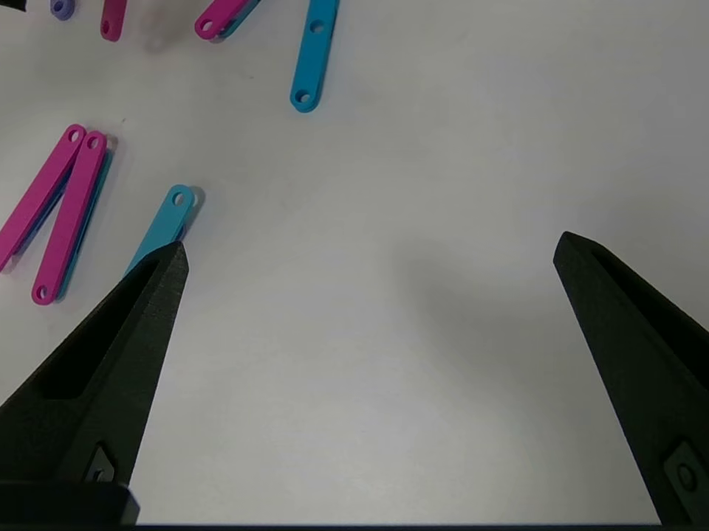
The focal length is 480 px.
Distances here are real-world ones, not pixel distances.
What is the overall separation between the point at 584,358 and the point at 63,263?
1.082 ft

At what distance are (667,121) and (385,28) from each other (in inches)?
6.77

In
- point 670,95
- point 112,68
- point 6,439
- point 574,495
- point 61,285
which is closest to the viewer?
point 6,439

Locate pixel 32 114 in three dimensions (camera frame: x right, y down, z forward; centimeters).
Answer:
(-26.0, -12.2, 37.6)

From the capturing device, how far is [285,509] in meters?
0.261

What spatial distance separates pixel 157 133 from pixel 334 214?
0.495ft

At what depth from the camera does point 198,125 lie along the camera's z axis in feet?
1.086

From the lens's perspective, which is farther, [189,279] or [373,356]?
[189,279]

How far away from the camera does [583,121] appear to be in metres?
0.269

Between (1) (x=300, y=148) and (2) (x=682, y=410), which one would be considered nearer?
(2) (x=682, y=410)

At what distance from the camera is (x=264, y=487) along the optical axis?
26.6cm

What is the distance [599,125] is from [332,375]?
0.658 feet

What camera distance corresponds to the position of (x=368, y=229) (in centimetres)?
28.4

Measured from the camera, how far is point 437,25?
302mm

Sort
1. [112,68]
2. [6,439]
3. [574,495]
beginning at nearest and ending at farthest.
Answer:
[6,439] < [574,495] < [112,68]

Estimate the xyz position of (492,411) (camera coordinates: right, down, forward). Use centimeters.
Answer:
(7.0, 7.4, 24.7)

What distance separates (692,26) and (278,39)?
9.61 inches

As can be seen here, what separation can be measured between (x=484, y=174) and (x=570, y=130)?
0.051m

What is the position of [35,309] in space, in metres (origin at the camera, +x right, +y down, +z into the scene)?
(-0.230, 0.032, 0.335)

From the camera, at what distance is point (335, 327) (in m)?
0.276

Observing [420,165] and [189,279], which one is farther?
[189,279]

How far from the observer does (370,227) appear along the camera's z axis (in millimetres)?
285

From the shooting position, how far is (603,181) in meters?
0.259
